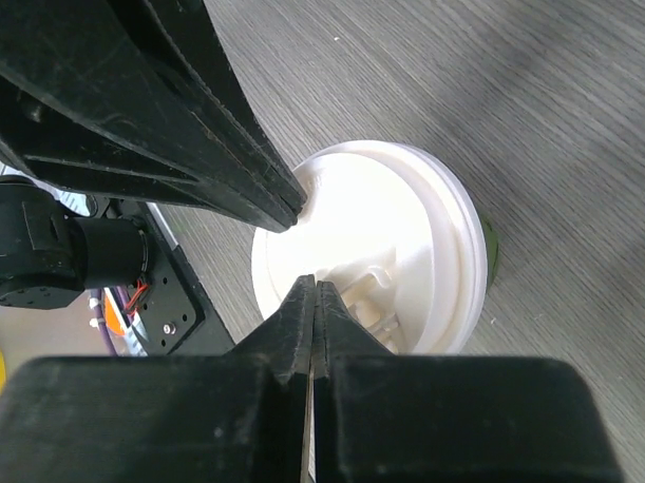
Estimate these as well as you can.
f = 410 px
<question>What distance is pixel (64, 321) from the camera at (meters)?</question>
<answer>0.479 meters</answer>
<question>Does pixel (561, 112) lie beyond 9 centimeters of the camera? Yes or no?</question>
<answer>Yes</answer>
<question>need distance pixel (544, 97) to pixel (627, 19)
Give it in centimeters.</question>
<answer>4.5 centimeters</answer>
